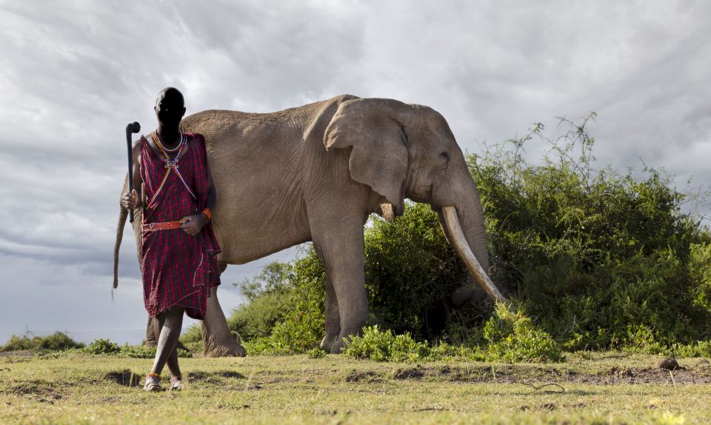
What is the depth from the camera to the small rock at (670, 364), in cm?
708.6
